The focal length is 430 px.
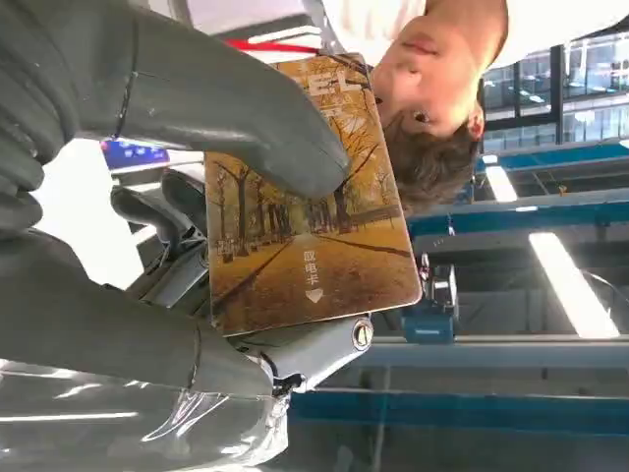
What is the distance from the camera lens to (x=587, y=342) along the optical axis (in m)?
1.99

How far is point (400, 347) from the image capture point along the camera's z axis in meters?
2.30

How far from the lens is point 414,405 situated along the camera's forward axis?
205.0 centimetres

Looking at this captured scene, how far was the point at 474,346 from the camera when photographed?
2165 mm

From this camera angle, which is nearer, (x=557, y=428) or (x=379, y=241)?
(x=379, y=241)

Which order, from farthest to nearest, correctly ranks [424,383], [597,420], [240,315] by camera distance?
[424,383] → [597,420] → [240,315]

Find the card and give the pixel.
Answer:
(306, 198)

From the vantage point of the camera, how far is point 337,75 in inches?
5.54

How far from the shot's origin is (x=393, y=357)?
234.5 cm

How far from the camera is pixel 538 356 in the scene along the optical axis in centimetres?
208.1

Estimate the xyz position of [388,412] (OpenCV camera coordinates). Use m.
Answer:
(0.376, 0.890, 2.115)

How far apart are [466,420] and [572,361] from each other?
618 millimetres

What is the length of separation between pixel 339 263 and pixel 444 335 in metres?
2.16

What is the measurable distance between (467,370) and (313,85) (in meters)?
2.41

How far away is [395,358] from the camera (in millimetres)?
2345

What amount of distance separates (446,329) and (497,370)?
0.42m

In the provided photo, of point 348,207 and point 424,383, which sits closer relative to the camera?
point 348,207

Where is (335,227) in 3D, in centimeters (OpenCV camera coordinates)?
(0.6, -0.2, 12.2)
